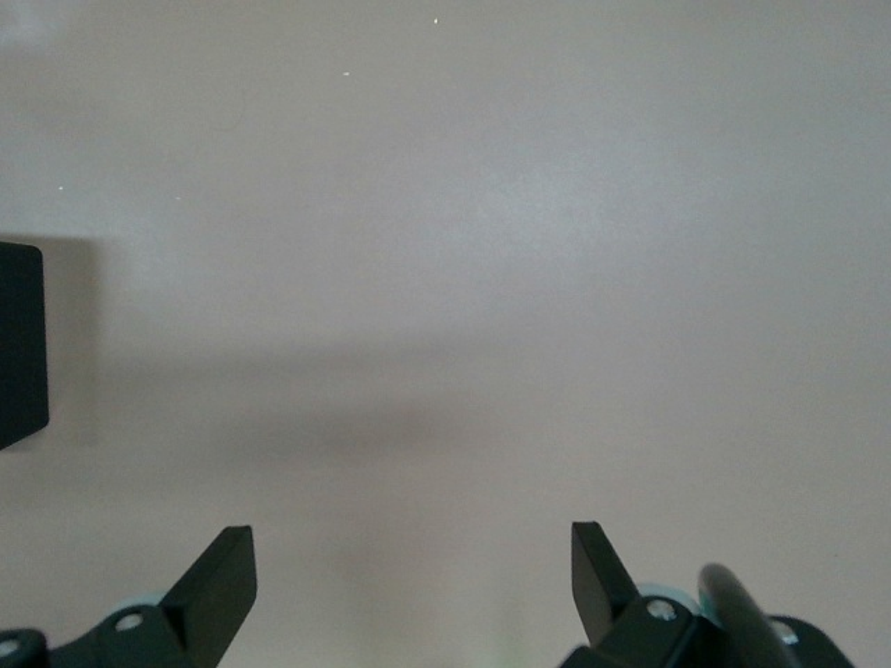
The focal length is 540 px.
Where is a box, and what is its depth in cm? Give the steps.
Position in the image: (22, 340)
Opposite edges: (25, 245), (25, 437)
Size in pixels = 437 − 245 = 192 px
Real size ≈ 22.3 cm
Depth = focal length × real size / size in pixels = 540 × 22.3 / 192 = 62.7 cm
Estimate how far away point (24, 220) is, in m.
0.634
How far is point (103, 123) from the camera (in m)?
0.615
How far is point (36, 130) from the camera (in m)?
0.619
